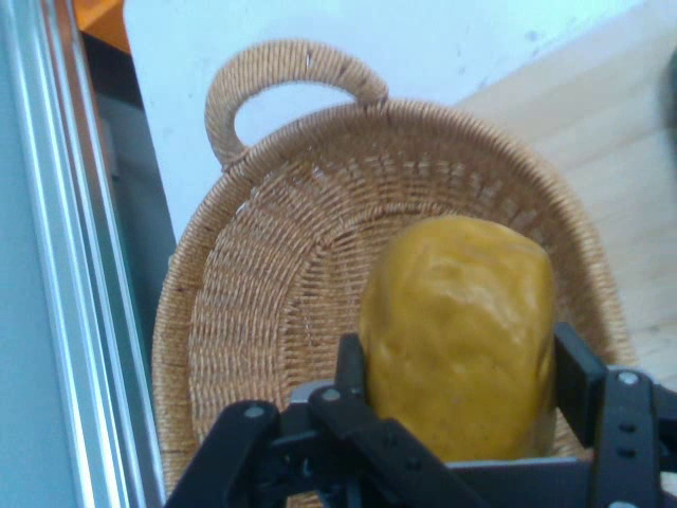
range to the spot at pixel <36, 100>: 22.4 in.
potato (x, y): <459, 330>
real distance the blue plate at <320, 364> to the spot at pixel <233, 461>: Can't see any blue plate.
